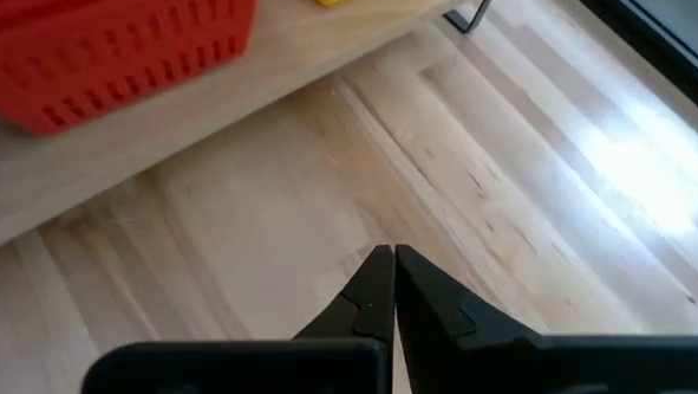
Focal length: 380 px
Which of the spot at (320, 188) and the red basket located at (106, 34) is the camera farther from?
the spot at (320, 188)
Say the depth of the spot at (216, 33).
approximately 6.3 inches
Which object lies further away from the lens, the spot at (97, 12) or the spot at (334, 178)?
the spot at (334, 178)
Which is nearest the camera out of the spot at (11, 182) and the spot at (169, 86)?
the spot at (11, 182)
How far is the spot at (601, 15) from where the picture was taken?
approximately 12.2 inches
